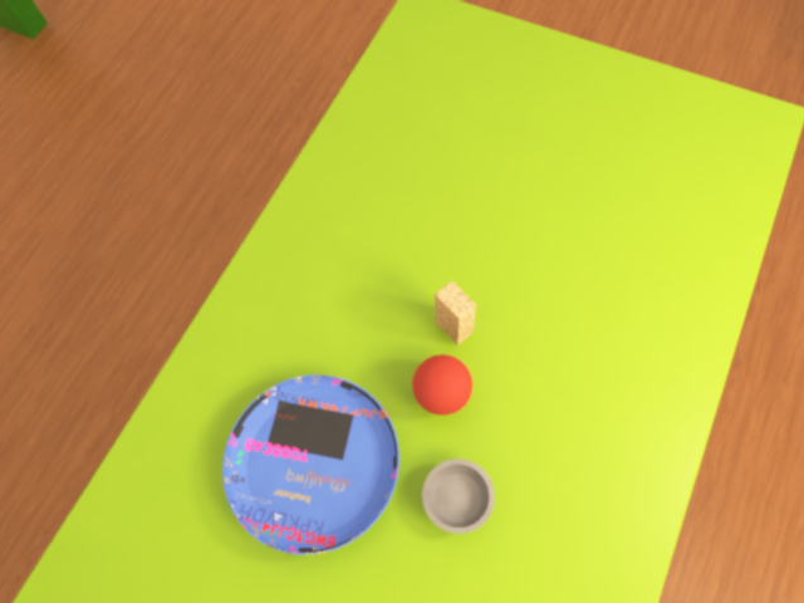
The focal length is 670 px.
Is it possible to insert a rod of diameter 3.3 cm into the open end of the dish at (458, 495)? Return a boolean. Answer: True
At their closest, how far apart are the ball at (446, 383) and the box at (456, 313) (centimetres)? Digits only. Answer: 2.3
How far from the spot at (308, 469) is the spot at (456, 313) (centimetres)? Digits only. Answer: 20.1
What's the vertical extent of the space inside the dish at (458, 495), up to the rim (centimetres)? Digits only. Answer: 1.5
